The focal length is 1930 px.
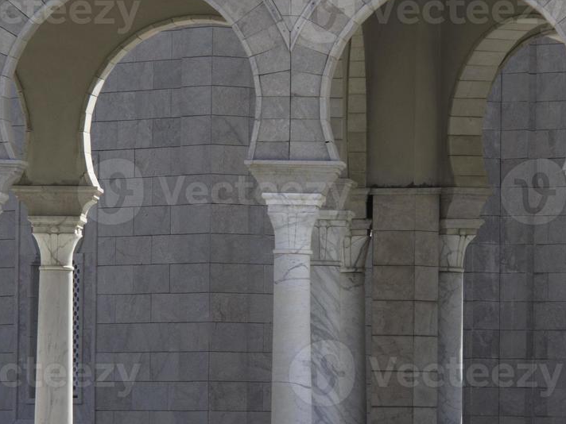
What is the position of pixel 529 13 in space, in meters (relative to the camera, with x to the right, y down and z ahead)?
(2.62, -2.11, 20.50)

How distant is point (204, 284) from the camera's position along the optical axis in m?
26.2

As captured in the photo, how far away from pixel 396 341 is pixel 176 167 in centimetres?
670

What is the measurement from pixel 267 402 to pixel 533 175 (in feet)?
16.0

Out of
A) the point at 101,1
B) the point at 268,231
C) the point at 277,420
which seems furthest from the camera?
the point at 268,231

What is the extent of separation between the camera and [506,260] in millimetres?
26923

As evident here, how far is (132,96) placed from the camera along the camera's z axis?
2696cm

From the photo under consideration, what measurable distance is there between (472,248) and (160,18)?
759 cm

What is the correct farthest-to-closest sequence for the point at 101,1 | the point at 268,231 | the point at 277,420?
the point at 268,231, the point at 101,1, the point at 277,420

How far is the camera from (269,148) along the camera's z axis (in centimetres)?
1744

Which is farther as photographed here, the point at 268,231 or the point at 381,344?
the point at 268,231

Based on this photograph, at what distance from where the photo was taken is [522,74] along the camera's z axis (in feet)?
88.6

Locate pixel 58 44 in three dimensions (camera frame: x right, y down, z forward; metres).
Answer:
(-2.42, -1.80, 20.87)

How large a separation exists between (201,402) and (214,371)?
452mm

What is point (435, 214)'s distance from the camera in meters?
20.8

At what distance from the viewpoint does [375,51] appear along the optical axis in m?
21.0

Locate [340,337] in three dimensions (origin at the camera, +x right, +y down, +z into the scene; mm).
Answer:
(604, 1321, 20271)

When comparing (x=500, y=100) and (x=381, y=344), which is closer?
(x=381, y=344)

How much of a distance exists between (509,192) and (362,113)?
637 cm

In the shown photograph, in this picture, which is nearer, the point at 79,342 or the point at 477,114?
the point at 477,114

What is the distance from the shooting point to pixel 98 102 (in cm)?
2739

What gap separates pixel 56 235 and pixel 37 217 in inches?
10.9

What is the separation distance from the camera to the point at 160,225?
87.2ft
